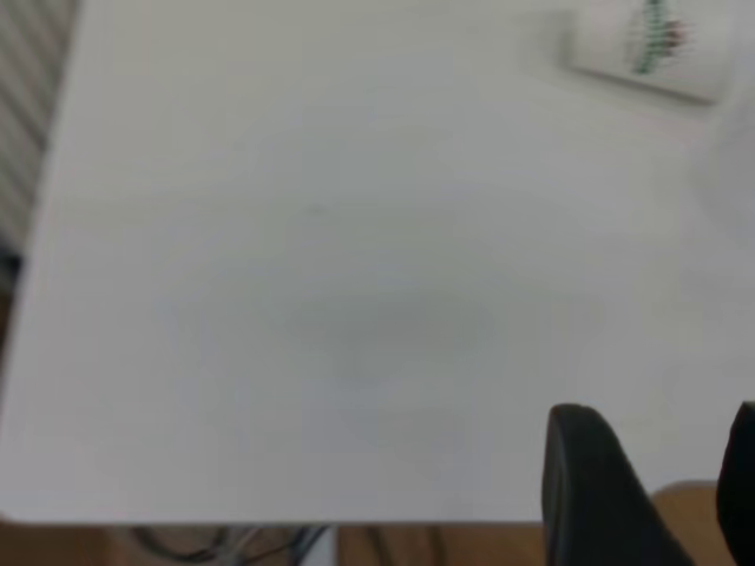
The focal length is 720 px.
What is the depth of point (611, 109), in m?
0.597
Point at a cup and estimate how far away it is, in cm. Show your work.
Location: (649, 47)
Opposite edges: (569, 51), (730, 51)
Apparent span = 730 - 569 = 161 px
True span ~ 13.0 cm
Depth = focal length * true span / apparent span = 720 * 13.0 / 161 = 58.1 cm
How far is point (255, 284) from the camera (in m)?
0.537
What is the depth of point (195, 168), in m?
0.583
